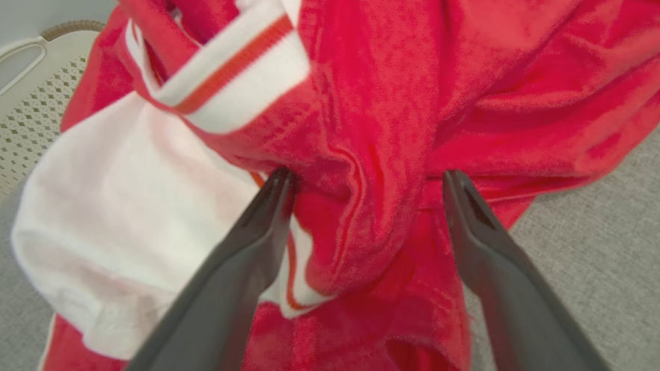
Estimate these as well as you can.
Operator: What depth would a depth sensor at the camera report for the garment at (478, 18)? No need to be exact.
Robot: That's 10 centimeters.
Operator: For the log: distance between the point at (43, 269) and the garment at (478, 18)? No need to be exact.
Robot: Roughly 15 centimeters.
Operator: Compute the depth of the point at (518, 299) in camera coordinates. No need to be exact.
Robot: Its depth is about 7 centimeters.
